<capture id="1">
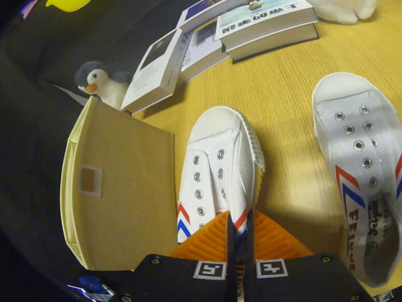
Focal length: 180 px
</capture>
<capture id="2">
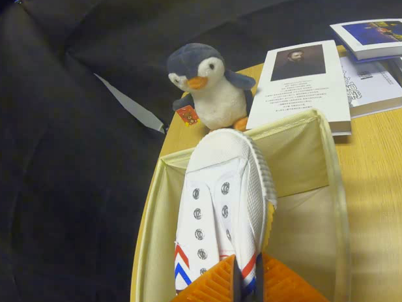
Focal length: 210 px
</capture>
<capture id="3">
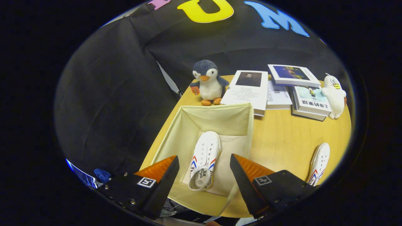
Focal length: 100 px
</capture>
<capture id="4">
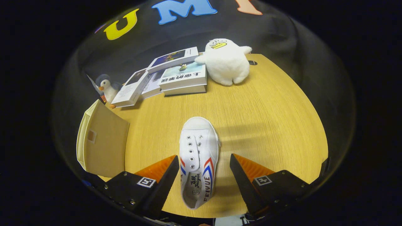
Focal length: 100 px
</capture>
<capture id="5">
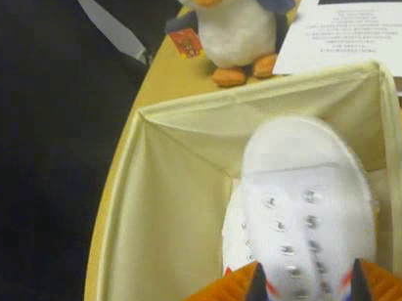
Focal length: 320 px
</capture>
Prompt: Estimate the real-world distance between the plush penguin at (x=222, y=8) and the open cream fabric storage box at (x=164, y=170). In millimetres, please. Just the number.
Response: 226

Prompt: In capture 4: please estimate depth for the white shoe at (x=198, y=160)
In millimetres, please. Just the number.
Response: 187

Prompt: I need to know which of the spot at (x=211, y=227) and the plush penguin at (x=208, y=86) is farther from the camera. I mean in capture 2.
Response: plush penguin at (x=208, y=86)

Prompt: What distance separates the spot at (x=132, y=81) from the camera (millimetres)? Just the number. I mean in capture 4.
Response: 421

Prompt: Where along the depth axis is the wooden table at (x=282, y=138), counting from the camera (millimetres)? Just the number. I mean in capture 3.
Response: 265

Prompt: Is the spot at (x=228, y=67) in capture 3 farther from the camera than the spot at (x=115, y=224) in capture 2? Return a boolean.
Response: False

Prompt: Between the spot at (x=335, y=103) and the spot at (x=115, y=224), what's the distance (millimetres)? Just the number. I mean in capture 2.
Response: 853

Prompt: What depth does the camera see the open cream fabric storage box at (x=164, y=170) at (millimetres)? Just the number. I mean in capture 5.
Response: 280

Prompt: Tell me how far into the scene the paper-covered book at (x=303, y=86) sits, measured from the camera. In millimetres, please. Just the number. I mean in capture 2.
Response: 326

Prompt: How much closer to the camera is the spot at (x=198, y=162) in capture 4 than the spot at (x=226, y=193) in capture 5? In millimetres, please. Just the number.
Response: 163

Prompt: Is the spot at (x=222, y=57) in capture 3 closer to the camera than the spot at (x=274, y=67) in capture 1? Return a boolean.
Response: False

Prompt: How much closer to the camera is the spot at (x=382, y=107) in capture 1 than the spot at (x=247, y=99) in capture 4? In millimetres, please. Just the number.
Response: 195

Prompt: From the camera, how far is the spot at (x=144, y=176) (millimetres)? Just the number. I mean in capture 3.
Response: 79

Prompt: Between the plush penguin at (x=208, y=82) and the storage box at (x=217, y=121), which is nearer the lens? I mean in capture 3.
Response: storage box

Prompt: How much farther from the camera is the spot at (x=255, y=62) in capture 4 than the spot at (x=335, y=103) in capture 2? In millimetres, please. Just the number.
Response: 136

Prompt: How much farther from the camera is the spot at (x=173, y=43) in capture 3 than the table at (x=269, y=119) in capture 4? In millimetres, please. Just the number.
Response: 315

